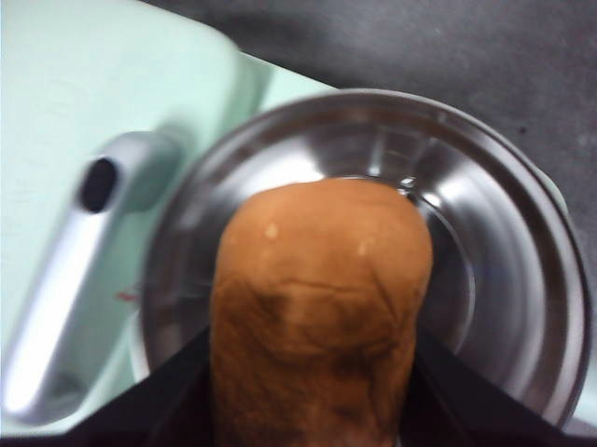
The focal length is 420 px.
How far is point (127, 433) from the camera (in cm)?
6.7
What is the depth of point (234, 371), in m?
0.080
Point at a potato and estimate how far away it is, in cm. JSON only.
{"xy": [322, 307], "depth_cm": 7.5}
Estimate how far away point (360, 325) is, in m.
0.076
